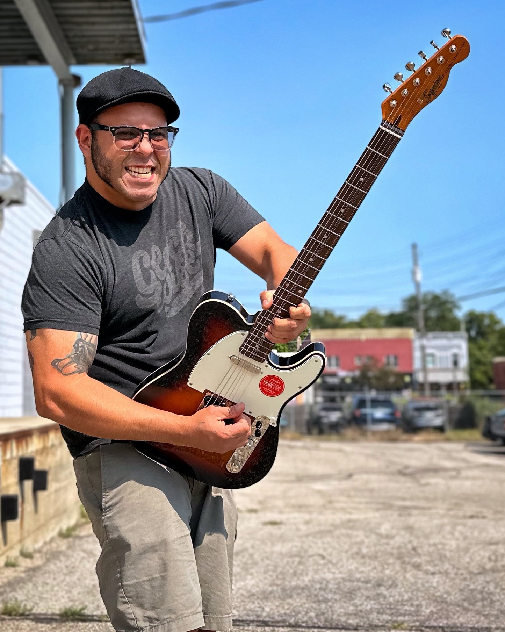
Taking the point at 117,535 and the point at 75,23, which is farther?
the point at 75,23

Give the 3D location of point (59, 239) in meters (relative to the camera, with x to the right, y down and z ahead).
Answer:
(-0.62, -0.25, 2.44)

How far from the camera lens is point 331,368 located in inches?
2633

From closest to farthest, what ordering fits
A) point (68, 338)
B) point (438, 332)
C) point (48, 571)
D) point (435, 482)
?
point (68, 338) < point (48, 571) < point (435, 482) < point (438, 332)

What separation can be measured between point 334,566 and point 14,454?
2.61 meters

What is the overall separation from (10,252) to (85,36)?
6314 millimetres

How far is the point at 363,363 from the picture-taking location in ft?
161

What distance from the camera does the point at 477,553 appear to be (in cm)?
648

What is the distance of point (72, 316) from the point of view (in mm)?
2350

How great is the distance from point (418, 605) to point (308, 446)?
1736cm

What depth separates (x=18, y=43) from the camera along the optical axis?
841 centimetres

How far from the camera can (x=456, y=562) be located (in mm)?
6094

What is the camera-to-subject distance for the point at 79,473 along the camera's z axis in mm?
2611

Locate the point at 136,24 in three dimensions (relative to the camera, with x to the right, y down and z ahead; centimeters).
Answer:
(-115, -288, 755)

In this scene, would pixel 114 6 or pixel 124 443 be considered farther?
pixel 114 6

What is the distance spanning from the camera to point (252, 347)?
8.59 feet

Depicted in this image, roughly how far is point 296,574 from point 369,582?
1.87 ft

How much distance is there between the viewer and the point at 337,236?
2646mm

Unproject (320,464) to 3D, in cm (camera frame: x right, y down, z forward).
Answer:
(144, 313, 1614)

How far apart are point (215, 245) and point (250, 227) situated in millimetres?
157

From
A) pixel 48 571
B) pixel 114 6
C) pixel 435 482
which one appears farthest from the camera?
pixel 435 482

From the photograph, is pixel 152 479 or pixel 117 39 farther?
pixel 117 39

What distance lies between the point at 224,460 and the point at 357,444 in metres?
21.6
